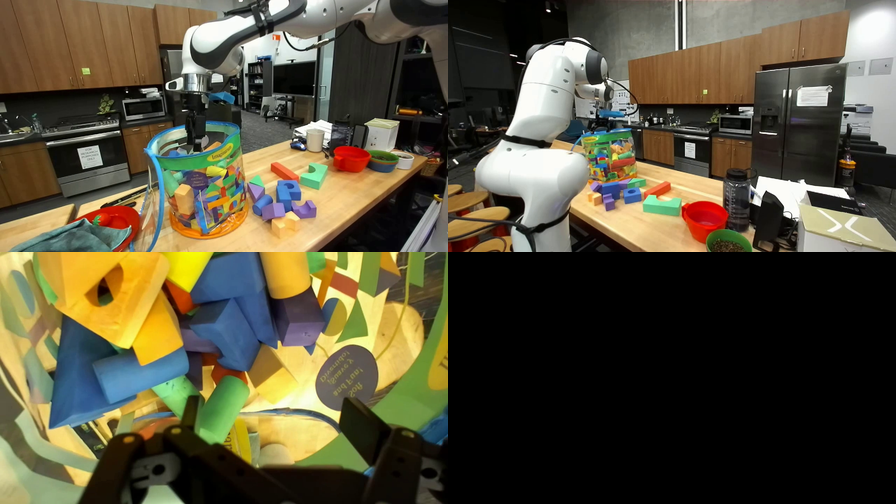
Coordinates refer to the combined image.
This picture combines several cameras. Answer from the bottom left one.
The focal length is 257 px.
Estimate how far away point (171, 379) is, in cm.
24.7
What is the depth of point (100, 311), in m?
0.20
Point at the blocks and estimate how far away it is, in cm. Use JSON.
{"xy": [225, 332], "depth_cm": 24.8}
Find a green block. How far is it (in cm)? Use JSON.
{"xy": [225, 406], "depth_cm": 27.0}
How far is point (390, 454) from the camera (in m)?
0.09
